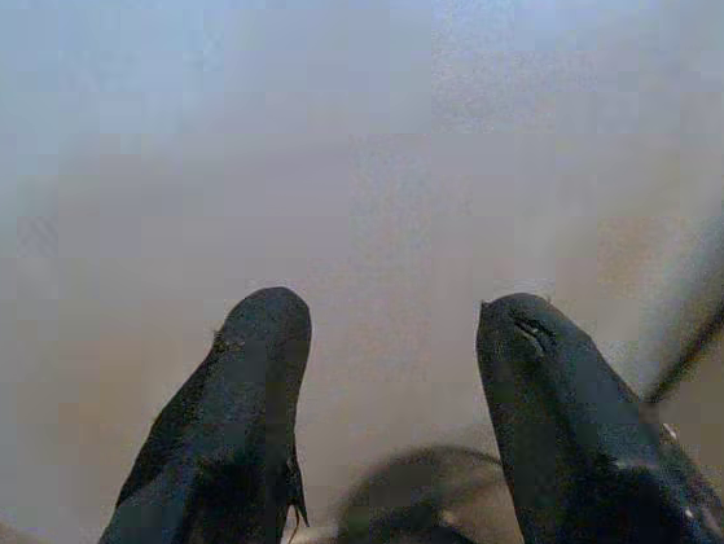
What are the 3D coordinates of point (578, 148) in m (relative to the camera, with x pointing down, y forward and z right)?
(-0.071, 0.312, 0.125)

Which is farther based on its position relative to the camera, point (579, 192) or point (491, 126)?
point (579, 192)

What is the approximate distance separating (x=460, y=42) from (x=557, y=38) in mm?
52

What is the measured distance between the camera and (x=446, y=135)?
27.2 centimetres

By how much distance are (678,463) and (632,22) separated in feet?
0.86

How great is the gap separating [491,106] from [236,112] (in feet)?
0.41

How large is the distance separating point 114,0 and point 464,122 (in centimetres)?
16.3

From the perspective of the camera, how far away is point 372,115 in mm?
248

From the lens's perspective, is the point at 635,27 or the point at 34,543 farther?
the point at 34,543

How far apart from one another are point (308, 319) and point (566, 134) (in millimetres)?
247

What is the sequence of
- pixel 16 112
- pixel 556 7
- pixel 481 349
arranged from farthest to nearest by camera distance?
pixel 556 7 > pixel 16 112 > pixel 481 349

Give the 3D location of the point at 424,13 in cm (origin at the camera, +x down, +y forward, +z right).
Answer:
(-10.6, 22.2, 2.6)

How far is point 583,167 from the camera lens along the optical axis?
32.5cm

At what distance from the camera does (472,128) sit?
27.5cm

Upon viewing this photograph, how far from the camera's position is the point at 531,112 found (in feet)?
0.92

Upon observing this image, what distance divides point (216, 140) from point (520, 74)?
0.15m

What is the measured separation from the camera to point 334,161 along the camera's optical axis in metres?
0.26

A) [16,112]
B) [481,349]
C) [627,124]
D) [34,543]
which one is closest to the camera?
[481,349]

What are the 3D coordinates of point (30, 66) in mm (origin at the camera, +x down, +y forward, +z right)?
(-72, 187, -117)

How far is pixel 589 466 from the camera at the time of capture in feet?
0.20

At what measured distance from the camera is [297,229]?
0.28m

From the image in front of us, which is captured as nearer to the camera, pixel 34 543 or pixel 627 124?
pixel 627 124

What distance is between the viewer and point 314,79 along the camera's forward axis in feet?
0.74
